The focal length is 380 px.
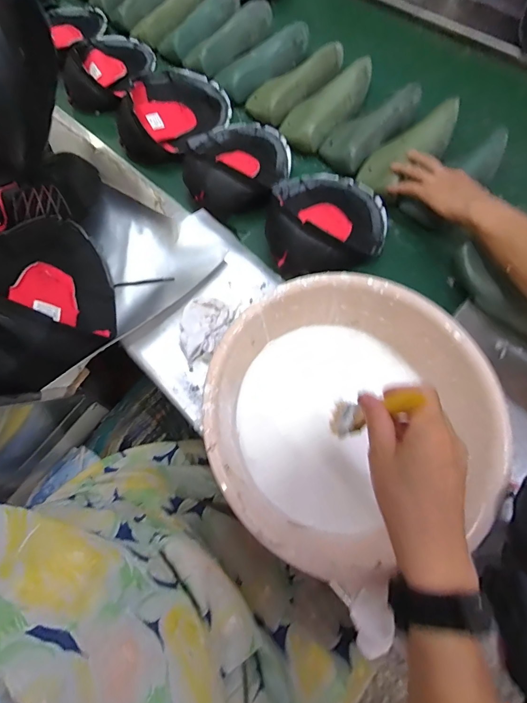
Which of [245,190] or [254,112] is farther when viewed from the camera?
[254,112]

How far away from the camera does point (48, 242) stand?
511 millimetres

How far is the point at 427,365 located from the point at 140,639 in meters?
0.403

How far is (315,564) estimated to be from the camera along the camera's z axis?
376 millimetres

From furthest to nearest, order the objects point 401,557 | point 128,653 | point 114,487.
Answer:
point 114,487
point 401,557
point 128,653

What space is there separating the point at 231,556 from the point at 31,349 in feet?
1.158

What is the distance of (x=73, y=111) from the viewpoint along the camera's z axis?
0.760 m

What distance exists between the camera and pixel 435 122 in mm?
672

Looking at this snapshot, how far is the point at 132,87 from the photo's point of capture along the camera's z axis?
2.214 ft

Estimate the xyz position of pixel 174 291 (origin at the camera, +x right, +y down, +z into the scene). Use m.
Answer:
(-0.140, -0.096, 0.566)

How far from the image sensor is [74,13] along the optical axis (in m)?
0.856

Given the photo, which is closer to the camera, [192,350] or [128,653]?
[128,653]

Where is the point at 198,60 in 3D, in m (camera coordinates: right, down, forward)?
(-0.147, -0.660, 0.767)

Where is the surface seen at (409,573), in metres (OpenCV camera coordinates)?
(0.095, 0.143, 0.279)

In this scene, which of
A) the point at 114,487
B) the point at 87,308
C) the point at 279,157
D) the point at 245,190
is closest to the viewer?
the point at 114,487

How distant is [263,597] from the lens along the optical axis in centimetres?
48.4

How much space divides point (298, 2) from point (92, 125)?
680 mm

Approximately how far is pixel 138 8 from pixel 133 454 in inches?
42.58

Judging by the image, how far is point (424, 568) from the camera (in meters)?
0.274

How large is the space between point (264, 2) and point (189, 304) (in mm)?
774

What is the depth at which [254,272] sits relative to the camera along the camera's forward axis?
23.82 inches

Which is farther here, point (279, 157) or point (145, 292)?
point (279, 157)

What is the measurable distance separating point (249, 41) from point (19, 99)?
0.639m
